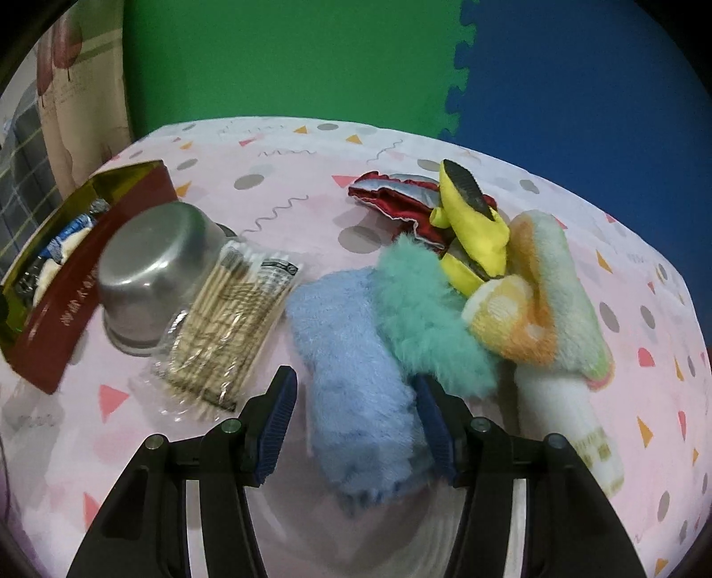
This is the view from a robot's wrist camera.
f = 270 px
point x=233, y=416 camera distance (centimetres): 12
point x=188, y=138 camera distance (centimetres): 35
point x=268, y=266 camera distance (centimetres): 15
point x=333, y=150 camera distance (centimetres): 29
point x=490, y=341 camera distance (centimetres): 10
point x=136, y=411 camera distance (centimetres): 11
